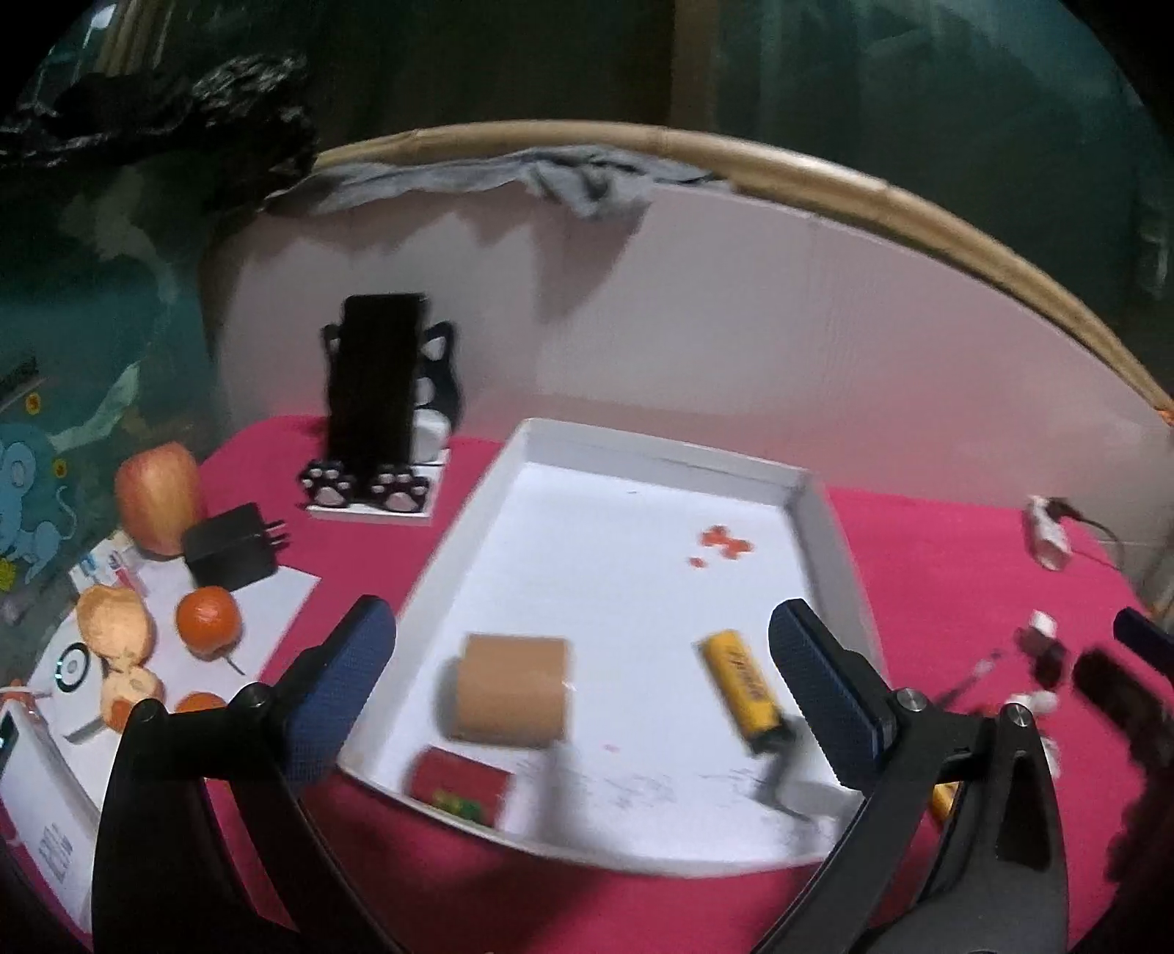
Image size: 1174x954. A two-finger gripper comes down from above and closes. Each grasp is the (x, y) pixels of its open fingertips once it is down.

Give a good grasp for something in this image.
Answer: [[442, 694], [588, 704]]

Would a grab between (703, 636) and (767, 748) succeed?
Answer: Yes

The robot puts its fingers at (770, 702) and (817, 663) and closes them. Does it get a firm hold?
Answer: No

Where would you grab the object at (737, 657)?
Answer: [[707, 704], [770, 671]]

